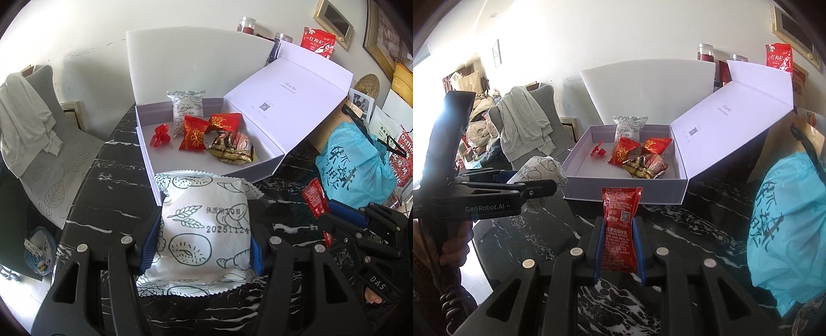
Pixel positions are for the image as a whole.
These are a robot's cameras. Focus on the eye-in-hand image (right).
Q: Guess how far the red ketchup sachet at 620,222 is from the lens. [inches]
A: 4.8 in
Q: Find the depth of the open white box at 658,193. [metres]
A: 0.254 m
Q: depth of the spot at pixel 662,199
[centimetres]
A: 26.3 cm
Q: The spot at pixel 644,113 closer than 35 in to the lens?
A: Yes
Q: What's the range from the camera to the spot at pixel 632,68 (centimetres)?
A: 32.8 cm
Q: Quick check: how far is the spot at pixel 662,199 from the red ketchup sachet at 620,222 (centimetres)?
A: 15.9 cm
